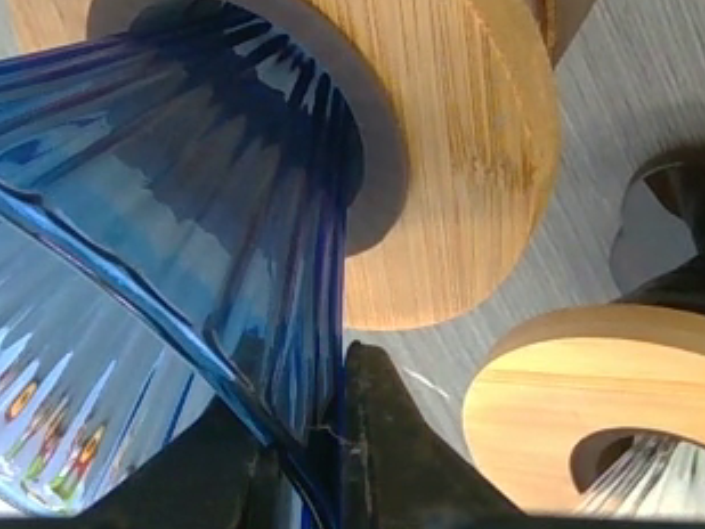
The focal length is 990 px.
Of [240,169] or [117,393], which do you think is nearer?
[240,169]

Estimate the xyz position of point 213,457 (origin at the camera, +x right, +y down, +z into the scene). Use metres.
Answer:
(-0.013, 0.018, 0.094)

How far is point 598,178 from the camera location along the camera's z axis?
0.323 m

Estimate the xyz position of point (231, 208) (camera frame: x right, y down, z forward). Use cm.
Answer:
(-1.5, -0.7, 11.9)

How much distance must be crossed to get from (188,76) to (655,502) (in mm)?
165

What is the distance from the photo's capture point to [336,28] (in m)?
0.137

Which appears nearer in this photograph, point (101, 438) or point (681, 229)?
point (101, 438)

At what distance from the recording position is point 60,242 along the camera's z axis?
3.89 inches

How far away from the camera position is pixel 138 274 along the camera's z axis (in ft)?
0.325

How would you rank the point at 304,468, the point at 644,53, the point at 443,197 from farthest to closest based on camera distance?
the point at 644,53 > the point at 443,197 > the point at 304,468

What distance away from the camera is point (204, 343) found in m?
0.100

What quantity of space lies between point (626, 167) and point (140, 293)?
24.4 centimetres

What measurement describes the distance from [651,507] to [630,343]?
0.045 m

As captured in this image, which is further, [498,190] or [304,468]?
[498,190]

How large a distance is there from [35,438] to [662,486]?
0.152m

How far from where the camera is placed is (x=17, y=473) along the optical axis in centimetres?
16.7

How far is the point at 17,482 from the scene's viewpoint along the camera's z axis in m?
0.167

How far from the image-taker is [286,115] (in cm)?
14.4

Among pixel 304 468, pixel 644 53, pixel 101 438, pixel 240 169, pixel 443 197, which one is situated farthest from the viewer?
pixel 644 53

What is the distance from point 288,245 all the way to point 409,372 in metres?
0.337

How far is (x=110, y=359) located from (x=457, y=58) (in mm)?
81

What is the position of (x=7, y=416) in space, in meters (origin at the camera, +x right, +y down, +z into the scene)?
(-0.059, 0.026, 0.167)

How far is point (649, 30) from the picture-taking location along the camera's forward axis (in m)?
0.277
